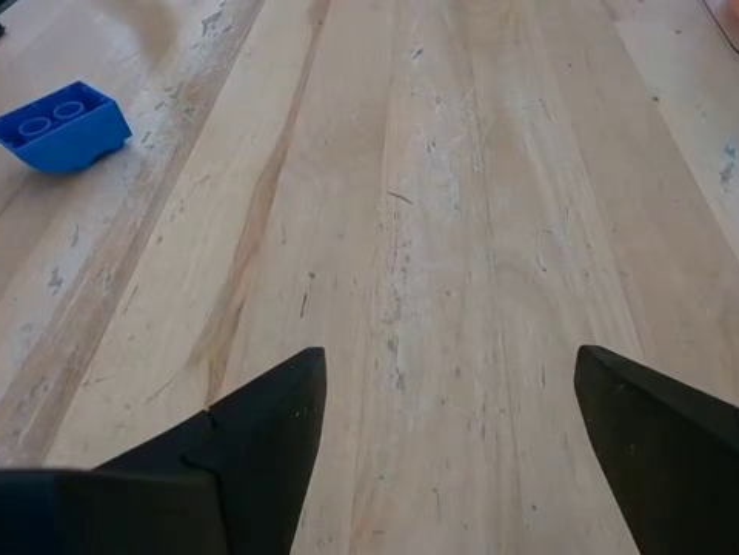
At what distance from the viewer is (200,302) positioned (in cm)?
18.8

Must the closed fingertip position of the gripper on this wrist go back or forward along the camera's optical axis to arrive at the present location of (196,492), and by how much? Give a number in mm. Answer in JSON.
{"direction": "back", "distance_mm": 53}

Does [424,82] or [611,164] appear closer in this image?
[611,164]

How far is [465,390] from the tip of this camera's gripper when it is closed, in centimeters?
5.4

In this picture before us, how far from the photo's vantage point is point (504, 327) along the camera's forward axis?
17.2 centimetres

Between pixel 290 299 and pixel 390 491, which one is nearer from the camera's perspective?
pixel 390 491

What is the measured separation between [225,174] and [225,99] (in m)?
0.067

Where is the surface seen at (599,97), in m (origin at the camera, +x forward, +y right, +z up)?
(0.259, 0.123, 0.096)

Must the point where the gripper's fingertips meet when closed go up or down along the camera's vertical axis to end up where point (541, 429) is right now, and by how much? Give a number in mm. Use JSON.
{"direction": "down", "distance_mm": 26}

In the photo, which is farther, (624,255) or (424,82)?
(424,82)

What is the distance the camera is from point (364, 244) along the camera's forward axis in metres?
0.202

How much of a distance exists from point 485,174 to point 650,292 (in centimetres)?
8.7

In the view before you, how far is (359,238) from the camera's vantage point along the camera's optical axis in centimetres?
20.4

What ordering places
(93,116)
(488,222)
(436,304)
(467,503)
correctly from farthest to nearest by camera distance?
(93,116)
(488,222)
(436,304)
(467,503)

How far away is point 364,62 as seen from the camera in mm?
295

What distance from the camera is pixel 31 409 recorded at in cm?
16.5

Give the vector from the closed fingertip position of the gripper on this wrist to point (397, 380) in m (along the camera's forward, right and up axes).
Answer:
(0.054, -0.008, -0.014)

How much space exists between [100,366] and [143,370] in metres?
0.015

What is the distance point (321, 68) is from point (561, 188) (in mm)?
160

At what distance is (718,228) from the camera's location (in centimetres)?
19.4

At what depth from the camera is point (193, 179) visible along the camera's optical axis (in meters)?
0.235

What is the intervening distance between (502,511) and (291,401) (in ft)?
0.274

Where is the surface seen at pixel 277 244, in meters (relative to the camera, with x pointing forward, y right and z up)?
(0.205, -0.037, 0.013)

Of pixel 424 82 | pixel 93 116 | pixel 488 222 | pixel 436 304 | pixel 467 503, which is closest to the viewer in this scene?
pixel 467 503

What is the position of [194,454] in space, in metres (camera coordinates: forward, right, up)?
(0.063, -0.021, -0.022)

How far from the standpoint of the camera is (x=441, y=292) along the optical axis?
0.183 meters

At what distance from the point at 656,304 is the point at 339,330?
114 mm
